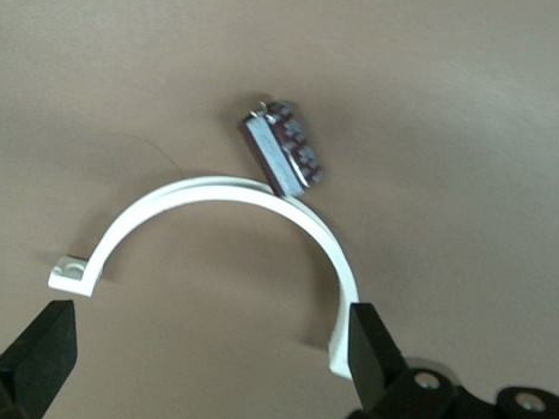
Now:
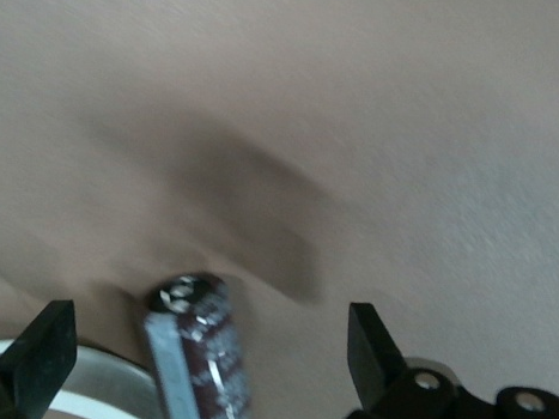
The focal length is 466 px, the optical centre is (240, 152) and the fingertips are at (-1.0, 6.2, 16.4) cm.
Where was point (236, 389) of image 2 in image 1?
[310, 155]
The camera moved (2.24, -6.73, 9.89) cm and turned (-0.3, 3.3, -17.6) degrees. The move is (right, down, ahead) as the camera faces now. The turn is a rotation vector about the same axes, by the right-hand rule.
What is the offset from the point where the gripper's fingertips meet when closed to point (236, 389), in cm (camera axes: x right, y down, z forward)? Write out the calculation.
Match in image 1: (310, 155)
Lens distortion: small
Without the rotation = (310, 155) rotated by (0.3, -3.3, 17.6) degrees = (279, 169)
Disparity in y = 169 - 389 = -220 px
Pixels from centre = 169 - 152 = 17 px
Depth = (focal length * move down - pixels from centre * move ahead) / disparity = (466 * (-6.73) - 17 * 9.89) / (-220) = (-3136.18 - 168.13) / (-220) = -3304.31 / (-220) = 15.0 cm
Right of the camera = (x - centre x) * depth / focal length = (236 - 240) * 15.0 / 466 = -0.1 cm
Down from the camera = (y - centre y) * depth / focal length = (389 - 152) * 15.0 / 466 = 7.6 cm
Offset = (right, down, depth) - fingertips = (-0.1, 7.6, 15.0) - (-1.0, 6.2, 16.4) = (0.9, 1.4, -1.4) cm
Between the fingers? maybe
